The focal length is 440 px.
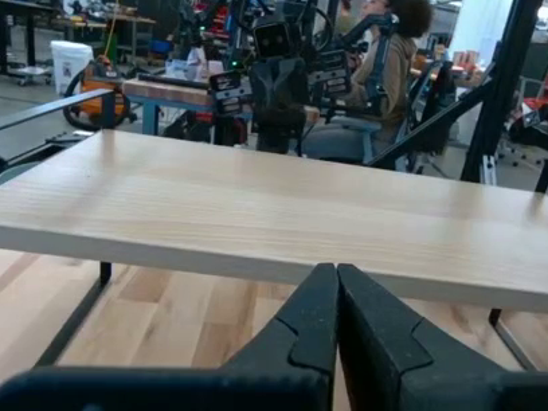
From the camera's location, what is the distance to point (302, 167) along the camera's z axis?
1.205 feet

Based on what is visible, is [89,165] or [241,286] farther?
[241,286]

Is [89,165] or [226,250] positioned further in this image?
[89,165]

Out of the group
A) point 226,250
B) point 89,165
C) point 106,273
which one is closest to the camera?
point 226,250

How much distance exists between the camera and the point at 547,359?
1.322 feet

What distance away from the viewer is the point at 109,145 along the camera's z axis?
33.7 cm

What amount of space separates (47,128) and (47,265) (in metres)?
4.075

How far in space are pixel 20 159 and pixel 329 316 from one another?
0.726m

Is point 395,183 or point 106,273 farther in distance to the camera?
point 106,273

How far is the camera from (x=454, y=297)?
21.2 cm

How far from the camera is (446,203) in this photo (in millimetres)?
332

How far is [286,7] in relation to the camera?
61.4 centimetres

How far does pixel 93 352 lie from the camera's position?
341 mm

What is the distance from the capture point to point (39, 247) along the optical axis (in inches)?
8.07

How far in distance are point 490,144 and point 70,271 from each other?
66.1 centimetres

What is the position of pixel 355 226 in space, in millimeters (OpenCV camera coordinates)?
(50, 13, 262)

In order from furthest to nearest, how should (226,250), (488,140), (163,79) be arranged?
(163,79), (488,140), (226,250)

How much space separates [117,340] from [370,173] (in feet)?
0.830

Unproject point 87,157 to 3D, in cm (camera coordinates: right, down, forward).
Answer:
(-12.7, -3.3, 30.5)

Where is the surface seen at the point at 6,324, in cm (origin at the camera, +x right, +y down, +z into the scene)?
(-21.3, 9.5, 35.8)

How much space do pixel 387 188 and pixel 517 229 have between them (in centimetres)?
10.1

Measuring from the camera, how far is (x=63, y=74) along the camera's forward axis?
5031mm

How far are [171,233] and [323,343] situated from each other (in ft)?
0.535
